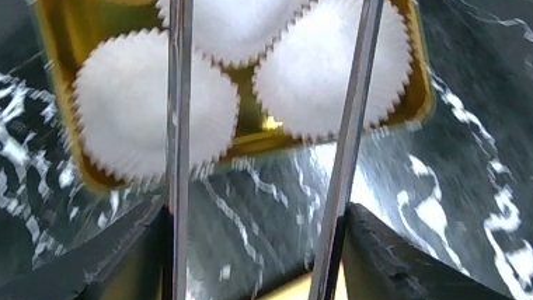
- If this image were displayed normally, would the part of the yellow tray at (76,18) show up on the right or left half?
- Left
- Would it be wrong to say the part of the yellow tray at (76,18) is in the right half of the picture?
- Yes
